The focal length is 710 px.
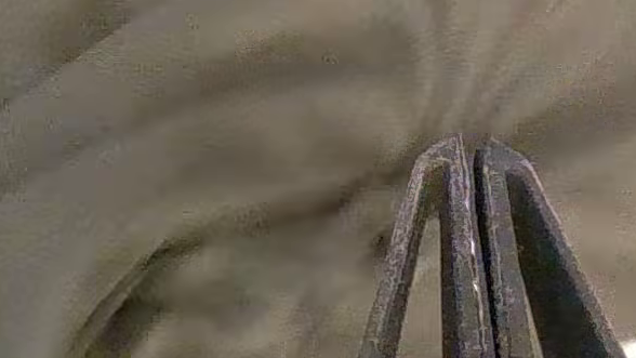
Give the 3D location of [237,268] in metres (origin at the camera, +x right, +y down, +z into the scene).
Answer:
(-0.022, 0.025, 0.200)

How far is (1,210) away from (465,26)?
0.130 metres

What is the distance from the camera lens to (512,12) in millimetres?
207

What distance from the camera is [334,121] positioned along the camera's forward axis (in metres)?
0.193

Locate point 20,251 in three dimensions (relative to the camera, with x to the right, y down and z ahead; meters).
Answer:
(-0.066, 0.016, 0.165)

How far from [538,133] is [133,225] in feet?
0.401

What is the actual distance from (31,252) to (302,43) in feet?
0.269

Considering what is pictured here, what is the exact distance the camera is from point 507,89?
213 millimetres

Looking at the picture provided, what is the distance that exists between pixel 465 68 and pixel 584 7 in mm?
48

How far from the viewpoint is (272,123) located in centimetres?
18.7

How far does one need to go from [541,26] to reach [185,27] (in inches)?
4.29

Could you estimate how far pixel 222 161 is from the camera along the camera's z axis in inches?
7.18

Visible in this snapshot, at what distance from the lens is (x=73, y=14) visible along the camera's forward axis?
16.7 centimetres

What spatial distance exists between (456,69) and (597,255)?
0.077 meters

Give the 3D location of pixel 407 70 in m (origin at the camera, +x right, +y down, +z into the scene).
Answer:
(0.026, -0.031, 0.199)

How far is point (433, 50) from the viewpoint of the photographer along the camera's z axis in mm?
201

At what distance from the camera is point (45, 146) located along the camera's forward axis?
0.539ft

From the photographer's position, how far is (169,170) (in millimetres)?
176
